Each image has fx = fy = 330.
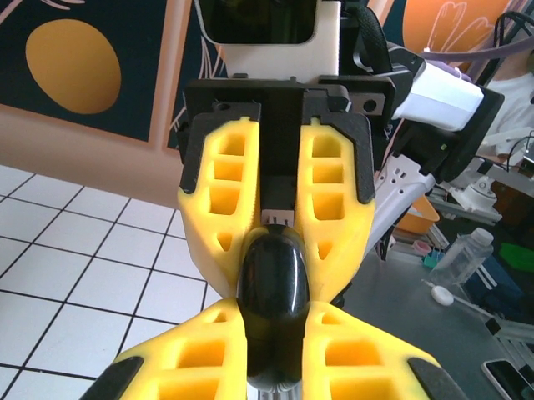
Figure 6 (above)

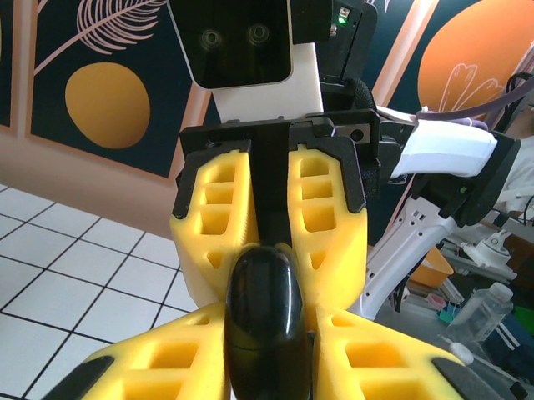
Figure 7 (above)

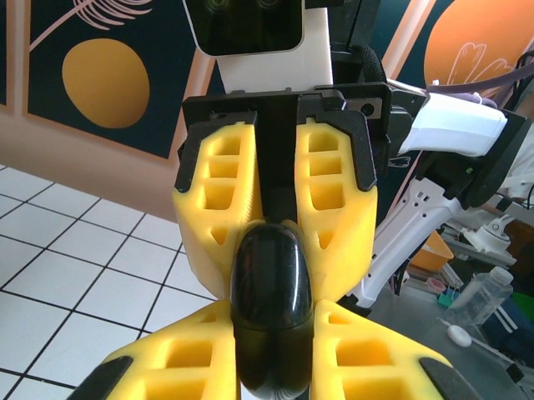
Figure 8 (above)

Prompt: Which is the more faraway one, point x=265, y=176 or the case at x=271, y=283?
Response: point x=265, y=176

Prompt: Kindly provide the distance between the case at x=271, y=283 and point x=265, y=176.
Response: 0.084 m

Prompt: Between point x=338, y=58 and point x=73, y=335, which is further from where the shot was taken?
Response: point x=73, y=335

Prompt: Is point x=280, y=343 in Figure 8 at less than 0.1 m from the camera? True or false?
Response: true

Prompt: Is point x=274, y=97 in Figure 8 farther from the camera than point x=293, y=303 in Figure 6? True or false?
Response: true

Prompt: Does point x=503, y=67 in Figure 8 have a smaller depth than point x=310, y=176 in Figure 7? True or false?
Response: false

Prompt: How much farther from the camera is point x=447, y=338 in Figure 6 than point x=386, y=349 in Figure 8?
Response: 0.598 m

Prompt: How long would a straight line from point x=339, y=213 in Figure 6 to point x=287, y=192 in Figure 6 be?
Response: 0.058 m

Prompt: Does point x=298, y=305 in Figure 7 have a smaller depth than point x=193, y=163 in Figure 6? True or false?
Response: true

